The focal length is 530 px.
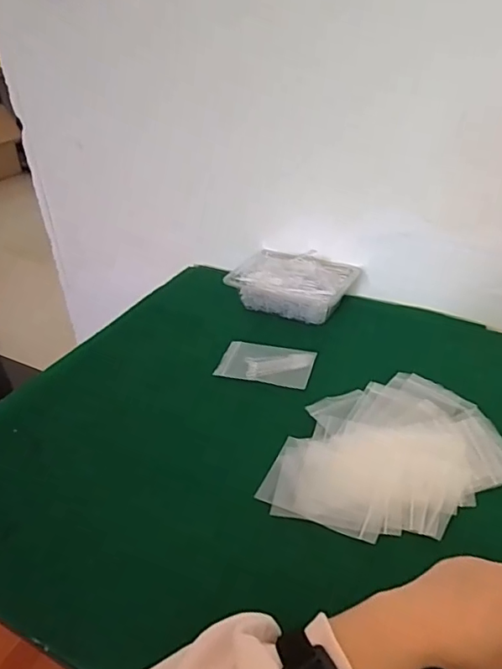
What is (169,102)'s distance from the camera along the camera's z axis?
0.869 metres

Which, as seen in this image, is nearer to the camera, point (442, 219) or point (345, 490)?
point (345, 490)

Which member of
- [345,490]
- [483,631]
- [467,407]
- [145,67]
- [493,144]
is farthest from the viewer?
[145,67]

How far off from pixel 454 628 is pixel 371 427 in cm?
24.7

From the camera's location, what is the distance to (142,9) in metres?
0.780

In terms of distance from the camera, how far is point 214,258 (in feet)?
3.363

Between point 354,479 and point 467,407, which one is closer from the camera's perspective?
point 354,479

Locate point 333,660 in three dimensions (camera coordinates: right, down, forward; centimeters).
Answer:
(5.1, 20.3, 33.2)

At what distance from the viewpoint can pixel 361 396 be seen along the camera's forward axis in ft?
2.065

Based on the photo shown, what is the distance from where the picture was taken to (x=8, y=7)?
842mm

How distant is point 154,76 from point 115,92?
8.0 centimetres

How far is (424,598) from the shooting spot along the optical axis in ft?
1.199

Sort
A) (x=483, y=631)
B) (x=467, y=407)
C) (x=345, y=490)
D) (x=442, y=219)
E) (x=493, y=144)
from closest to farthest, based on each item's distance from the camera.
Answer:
(x=483, y=631)
(x=345, y=490)
(x=467, y=407)
(x=493, y=144)
(x=442, y=219)

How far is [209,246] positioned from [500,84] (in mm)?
551

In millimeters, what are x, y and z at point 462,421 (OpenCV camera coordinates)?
(228, 93, 573)

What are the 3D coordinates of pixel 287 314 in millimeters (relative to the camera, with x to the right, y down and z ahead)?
(53, -29, 779)

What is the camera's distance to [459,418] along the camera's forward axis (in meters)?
0.577

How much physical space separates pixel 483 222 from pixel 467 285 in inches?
3.52

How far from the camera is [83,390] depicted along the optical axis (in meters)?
0.652

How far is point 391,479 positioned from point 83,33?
79.3 cm

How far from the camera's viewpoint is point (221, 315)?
31.41 inches

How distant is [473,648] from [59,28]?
96.3 centimetres

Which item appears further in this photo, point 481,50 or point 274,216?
point 274,216
